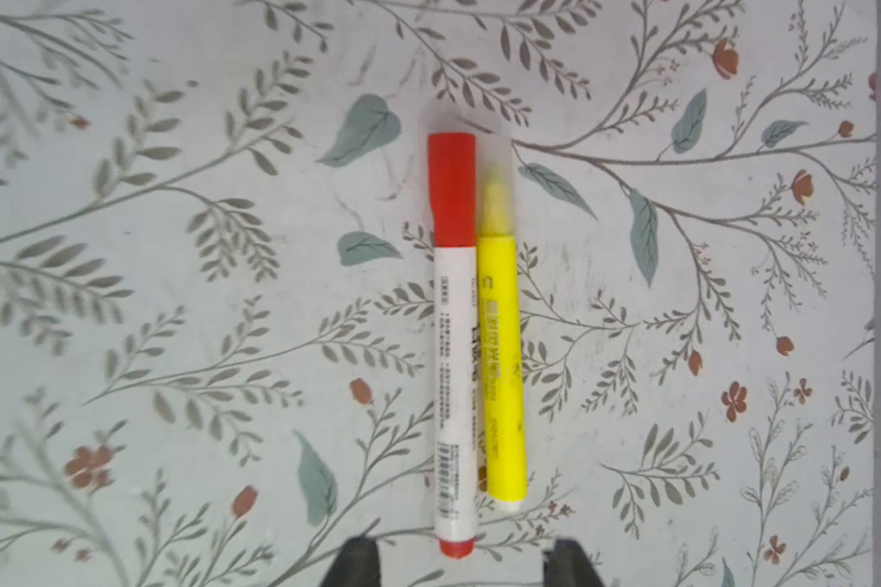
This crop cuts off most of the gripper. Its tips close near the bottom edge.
fingertip plane to the white-and-red pen seen at (454, 371): 10 cm
